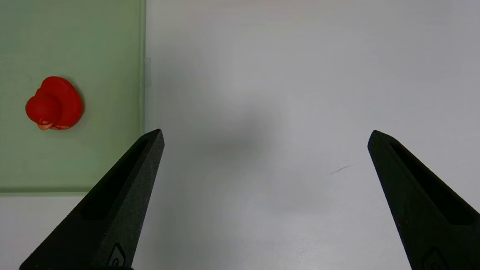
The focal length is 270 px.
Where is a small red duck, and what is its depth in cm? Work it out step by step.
Location: (54, 107)
Edge pixels: (37, 124), (74, 87)
Span in pixels = sqrt((74 - 37)**2 + (124 - 87)**2) = 52 px
Real span ~ 4.8 cm
Depth = focal length * real span / span in pixels = 270 * 4.8 / 52 = 24.9 cm
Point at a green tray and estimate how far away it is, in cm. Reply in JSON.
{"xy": [72, 40], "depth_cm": 28.2}
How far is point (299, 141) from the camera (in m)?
0.276
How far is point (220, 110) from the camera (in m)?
0.278
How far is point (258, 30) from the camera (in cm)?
28.6
